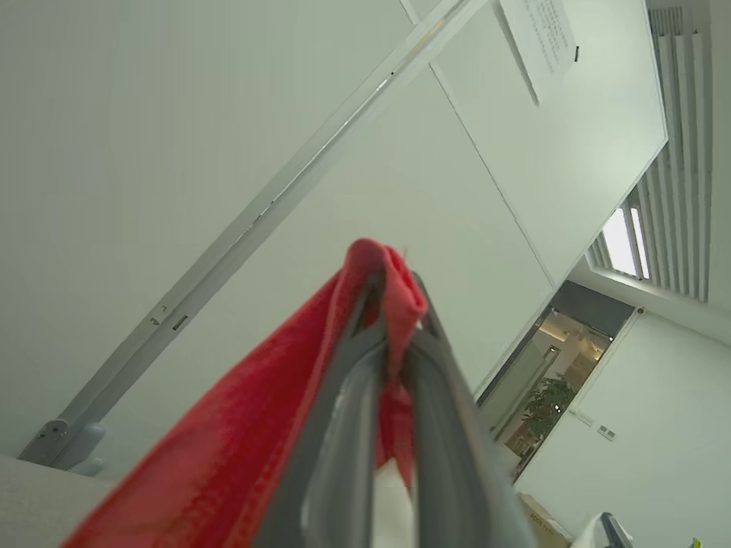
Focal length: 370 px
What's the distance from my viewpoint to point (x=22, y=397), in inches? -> 25.1 in
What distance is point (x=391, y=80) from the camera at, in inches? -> 30.6 in
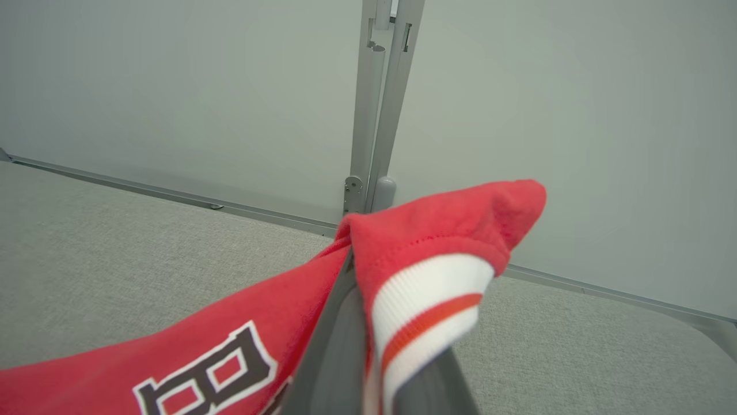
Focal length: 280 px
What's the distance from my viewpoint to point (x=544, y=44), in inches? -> 14.4 in
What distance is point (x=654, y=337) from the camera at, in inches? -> 10.9 in
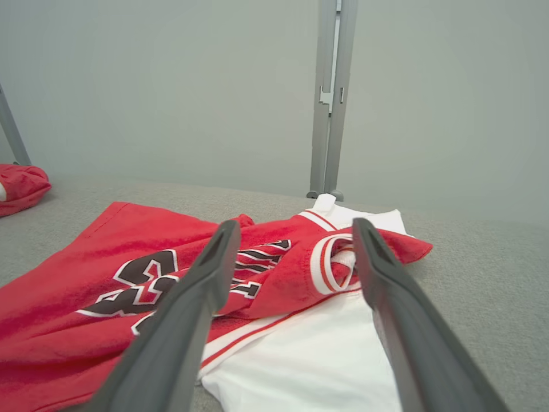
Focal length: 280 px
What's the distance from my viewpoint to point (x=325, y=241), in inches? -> 9.2 in
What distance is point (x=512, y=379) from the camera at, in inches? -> 7.6 in
